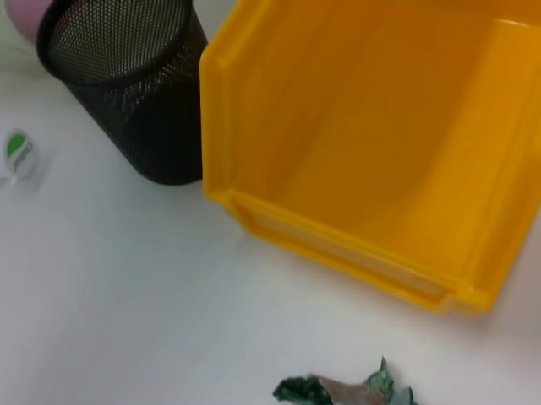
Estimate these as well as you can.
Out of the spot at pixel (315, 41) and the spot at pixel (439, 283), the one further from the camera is the spot at pixel (315, 41).
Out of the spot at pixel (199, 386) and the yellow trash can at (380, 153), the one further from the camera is the yellow trash can at (380, 153).
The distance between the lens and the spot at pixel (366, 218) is 29.8 cm.
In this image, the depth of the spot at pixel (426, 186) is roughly 30.0 cm.
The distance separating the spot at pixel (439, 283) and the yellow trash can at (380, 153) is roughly 11.5 cm.
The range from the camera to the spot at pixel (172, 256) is 31.0 cm.
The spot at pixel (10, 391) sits 28.8 cm from the camera.
